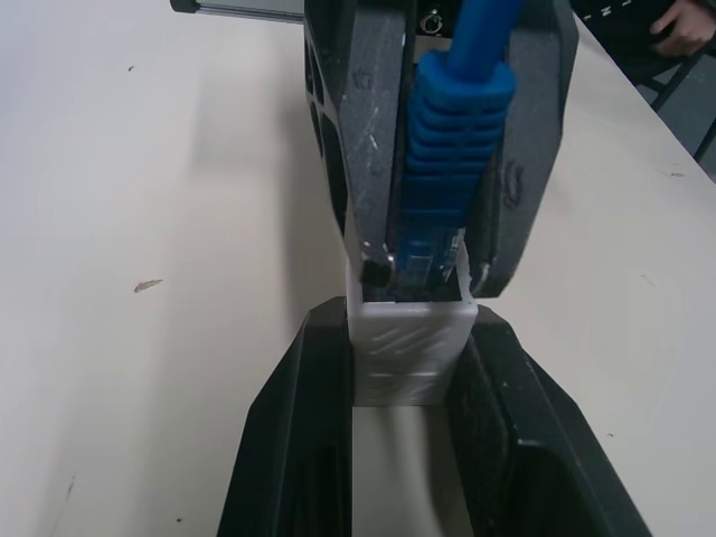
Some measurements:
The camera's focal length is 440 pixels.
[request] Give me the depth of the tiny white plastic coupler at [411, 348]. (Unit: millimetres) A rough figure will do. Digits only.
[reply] 74
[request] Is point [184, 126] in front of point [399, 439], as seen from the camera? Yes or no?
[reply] no
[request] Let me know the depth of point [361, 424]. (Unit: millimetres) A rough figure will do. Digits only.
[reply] 87
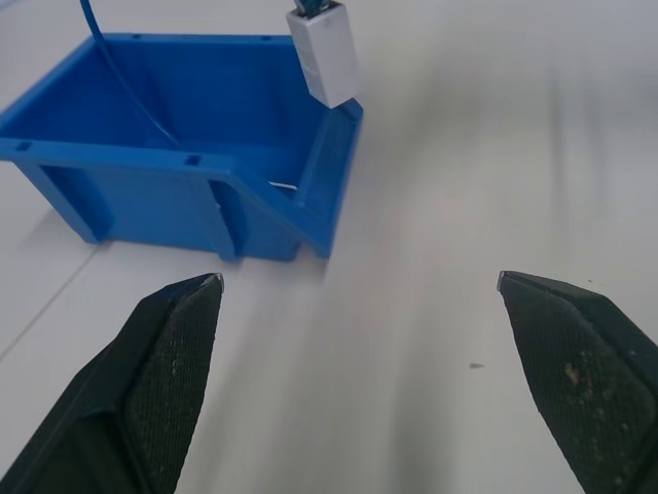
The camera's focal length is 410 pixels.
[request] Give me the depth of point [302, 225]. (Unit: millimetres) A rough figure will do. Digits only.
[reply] 206
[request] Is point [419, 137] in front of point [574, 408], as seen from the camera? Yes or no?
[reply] no
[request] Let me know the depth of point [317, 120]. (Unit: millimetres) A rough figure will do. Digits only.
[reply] 281
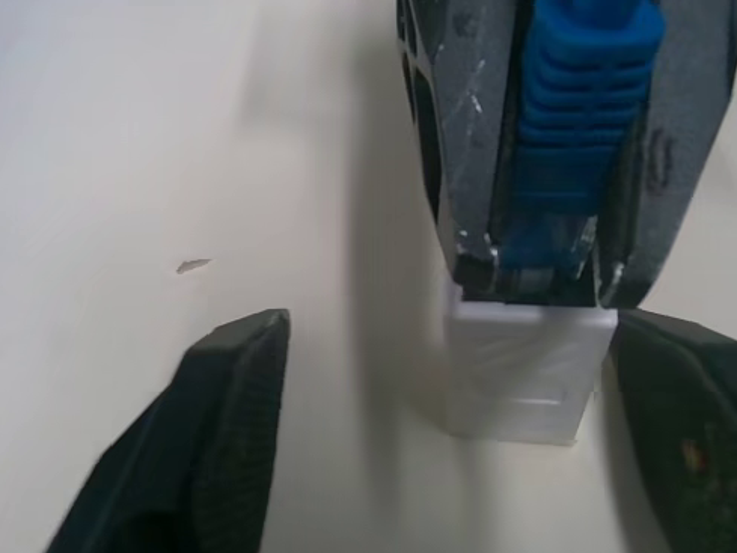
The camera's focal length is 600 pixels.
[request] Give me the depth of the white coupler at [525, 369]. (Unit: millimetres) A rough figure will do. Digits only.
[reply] 80
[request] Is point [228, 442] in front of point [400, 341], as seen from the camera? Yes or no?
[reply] yes
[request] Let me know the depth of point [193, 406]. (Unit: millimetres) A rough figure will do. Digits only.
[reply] 68
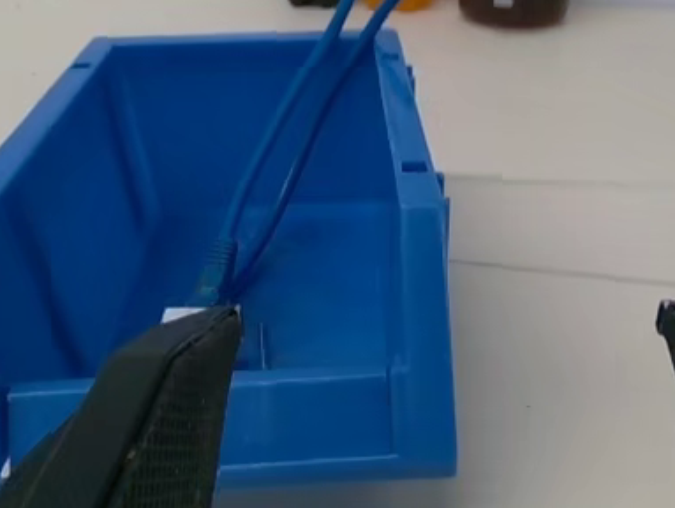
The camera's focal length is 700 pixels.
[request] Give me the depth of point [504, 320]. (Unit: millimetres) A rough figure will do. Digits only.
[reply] 263
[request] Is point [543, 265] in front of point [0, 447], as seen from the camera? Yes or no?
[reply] no
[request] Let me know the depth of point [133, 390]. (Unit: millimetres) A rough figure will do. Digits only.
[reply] 71
